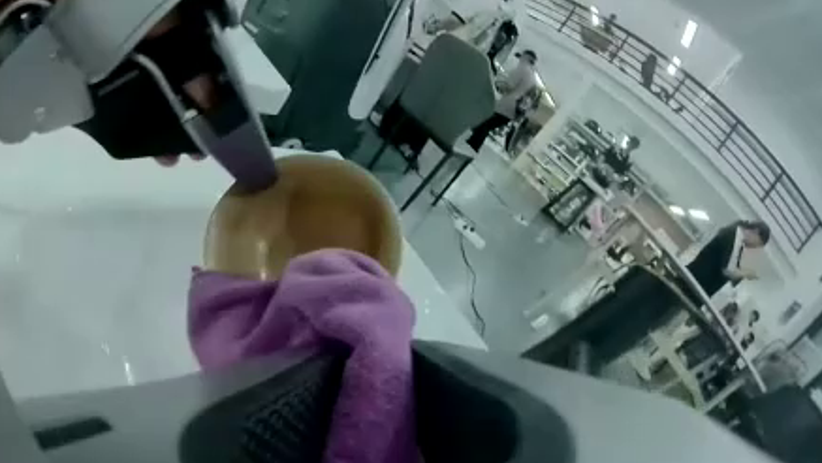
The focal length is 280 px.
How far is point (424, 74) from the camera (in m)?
1.184
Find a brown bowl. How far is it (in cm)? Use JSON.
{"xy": [324, 204], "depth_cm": 17.9}
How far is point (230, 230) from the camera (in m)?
0.156
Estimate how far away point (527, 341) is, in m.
1.180
